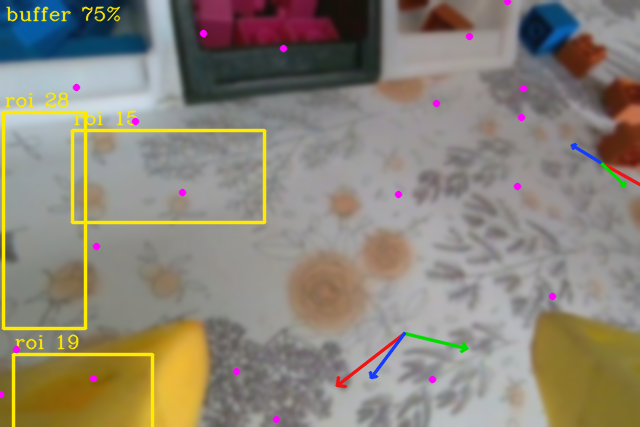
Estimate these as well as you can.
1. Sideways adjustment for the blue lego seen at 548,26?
About 16.1 centimetres right.
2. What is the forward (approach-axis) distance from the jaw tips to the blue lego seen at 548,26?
34.6 centimetres ahead.
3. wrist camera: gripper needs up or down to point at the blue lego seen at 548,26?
Go up.
